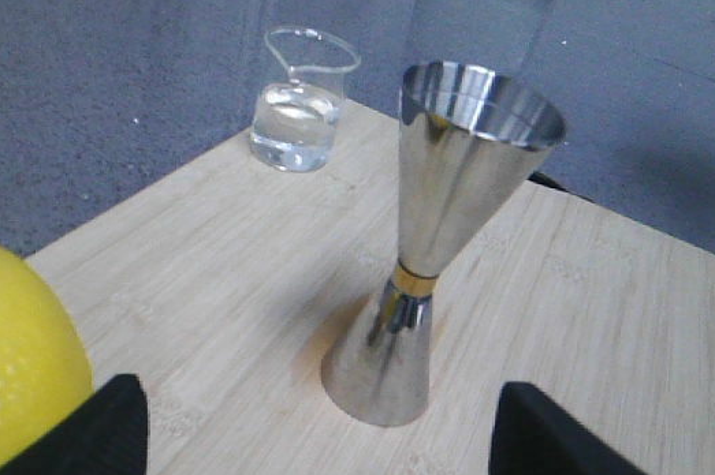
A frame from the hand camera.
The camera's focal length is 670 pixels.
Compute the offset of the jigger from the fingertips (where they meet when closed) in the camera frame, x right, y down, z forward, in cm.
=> (3.3, -3.1, 8.4)
